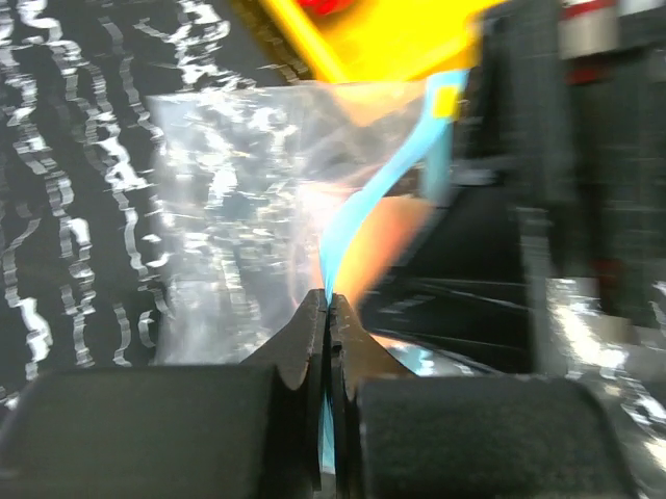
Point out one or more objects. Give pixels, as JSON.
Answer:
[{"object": "clear zip-top bag", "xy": [224, 209]}]

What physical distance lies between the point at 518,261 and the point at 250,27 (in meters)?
0.37

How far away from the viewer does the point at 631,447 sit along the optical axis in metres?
0.27

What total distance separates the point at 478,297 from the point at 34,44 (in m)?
0.48

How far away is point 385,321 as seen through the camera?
0.16 metres

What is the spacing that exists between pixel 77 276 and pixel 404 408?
361 mm

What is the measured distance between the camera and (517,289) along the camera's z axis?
118 mm

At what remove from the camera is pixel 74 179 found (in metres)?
0.35

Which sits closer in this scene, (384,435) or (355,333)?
(384,435)

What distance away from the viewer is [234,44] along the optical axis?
0.38m

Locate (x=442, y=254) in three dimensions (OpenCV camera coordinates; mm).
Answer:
(35, 0, 133)

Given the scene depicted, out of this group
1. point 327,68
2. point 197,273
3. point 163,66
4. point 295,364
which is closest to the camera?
point 295,364

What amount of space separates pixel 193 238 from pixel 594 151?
28.6 cm

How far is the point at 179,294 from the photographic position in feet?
1.03

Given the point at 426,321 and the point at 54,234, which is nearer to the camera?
the point at 426,321

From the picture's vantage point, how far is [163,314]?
31.2cm

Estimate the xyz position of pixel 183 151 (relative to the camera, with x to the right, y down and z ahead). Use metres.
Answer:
(-0.130, -0.088, 0.350)

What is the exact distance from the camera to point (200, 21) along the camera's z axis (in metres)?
0.39
